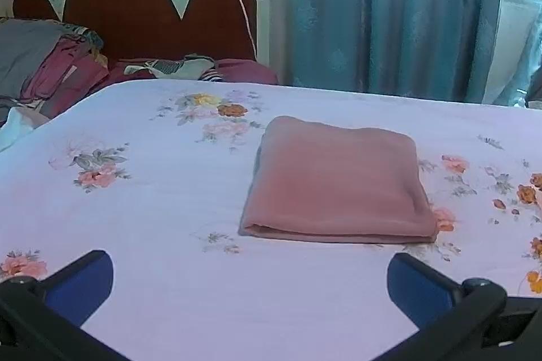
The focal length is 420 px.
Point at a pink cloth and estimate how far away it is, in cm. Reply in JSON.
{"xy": [339, 182], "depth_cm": 58.1}
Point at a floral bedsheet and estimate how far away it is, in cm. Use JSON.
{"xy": [160, 225], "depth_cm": 52.9}
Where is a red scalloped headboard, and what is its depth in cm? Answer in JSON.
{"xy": [160, 9], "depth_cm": 180.5}
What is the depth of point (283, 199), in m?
0.54
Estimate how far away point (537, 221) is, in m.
0.53
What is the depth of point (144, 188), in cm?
59.9
